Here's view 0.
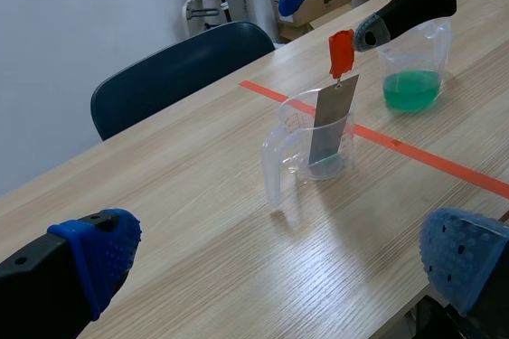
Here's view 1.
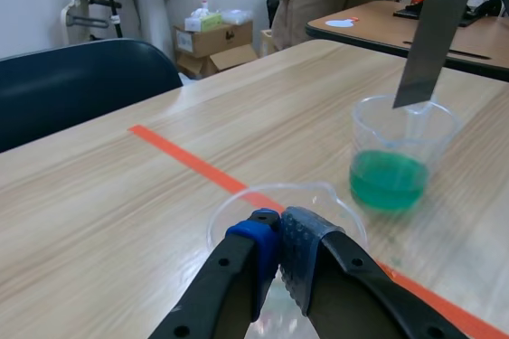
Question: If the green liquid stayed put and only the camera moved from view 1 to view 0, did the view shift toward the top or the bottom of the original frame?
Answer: the bottom

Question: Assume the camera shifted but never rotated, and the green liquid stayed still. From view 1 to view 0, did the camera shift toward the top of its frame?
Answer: no

